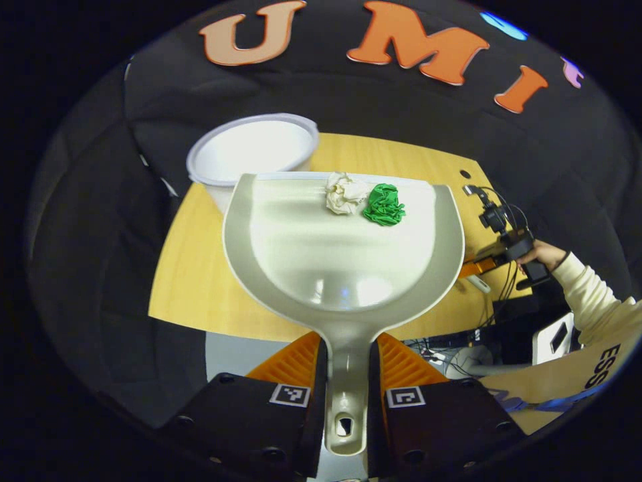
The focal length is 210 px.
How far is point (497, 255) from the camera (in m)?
0.323
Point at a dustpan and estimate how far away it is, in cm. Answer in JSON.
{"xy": [346, 254], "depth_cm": 16.5}
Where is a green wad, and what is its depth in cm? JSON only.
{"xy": [384, 205], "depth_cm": 16.9}
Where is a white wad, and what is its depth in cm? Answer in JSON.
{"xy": [344, 193], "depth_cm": 16.0}
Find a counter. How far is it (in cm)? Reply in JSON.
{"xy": [198, 294], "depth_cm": 37.1}
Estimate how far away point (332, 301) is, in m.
0.153
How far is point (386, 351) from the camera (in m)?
0.105
